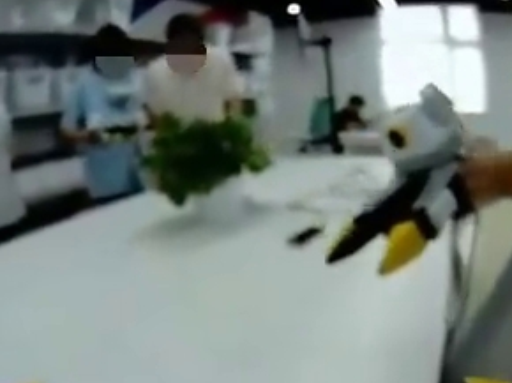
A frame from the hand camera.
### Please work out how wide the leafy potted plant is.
12.5 in

